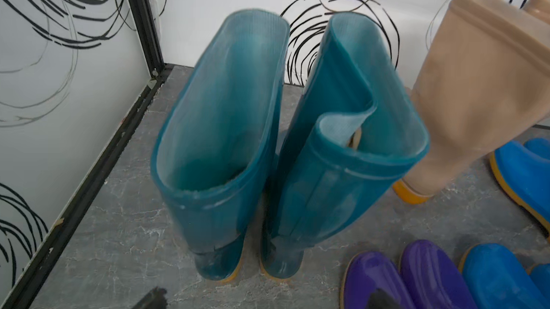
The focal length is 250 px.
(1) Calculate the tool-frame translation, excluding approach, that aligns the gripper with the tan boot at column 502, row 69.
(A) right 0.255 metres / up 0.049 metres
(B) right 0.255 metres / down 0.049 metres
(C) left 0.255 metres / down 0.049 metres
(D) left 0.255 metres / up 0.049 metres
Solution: A
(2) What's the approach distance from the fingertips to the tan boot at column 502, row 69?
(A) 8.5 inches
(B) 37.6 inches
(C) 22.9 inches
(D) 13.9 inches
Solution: A
